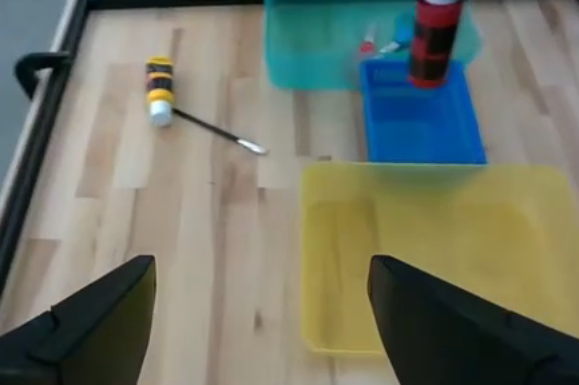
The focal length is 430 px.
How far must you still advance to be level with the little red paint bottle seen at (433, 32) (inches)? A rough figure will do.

roughly 10 in

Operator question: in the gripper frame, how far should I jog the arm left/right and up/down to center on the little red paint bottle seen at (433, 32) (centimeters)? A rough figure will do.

15 cm right, then 6 cm up

